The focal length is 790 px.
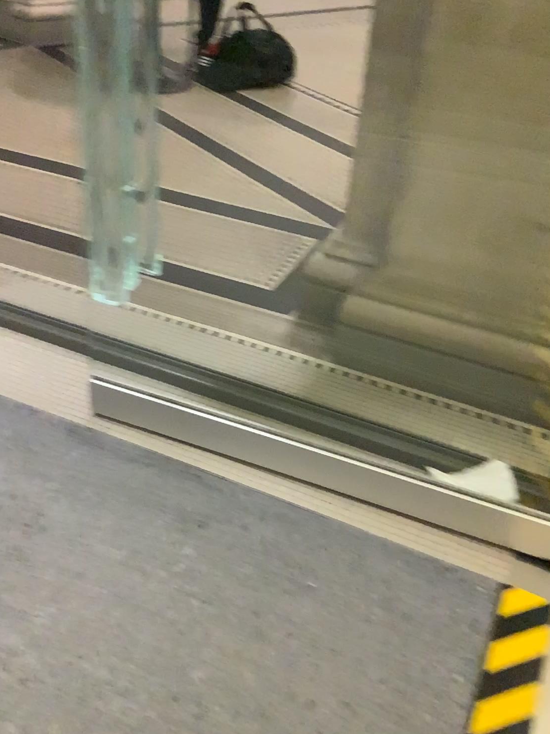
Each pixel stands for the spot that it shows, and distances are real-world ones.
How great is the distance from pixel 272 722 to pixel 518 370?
1.17 m

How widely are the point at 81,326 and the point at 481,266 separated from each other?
1179 millimetres

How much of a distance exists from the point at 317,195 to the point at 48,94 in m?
1.87

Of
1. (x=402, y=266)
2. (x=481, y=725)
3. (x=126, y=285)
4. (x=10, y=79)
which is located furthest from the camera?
(x=10, y=79)

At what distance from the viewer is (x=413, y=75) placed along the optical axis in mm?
1947

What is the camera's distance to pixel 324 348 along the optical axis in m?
2.41

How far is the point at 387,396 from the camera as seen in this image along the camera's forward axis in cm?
226

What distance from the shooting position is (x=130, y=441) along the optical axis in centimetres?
199

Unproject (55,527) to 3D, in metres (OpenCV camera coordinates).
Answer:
(-0.48, 0.35, 1.74)

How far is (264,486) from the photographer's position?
191 cm

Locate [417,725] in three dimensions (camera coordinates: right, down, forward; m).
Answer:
(0.25, 0.63, 1.44)

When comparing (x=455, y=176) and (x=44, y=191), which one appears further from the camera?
(x=44, y=191)

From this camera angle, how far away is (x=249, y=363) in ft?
7.61

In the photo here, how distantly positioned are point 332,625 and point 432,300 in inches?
38.9

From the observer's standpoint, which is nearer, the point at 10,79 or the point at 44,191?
the point at 44,191

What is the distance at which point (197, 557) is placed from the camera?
1710mm

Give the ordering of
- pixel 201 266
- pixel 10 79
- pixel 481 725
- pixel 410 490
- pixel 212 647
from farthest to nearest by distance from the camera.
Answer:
pixel 10 79
pixel 201 266
pixel 410 490
pixel 212 647
pixel 481 725

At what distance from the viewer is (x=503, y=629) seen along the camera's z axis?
1628 mm

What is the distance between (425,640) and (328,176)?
2446 millimetres

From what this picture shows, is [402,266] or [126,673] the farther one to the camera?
[402,266]

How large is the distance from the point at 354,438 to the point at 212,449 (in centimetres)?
36

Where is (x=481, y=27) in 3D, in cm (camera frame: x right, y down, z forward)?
(48, -79, 182)

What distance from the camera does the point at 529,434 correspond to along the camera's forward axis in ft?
7.14
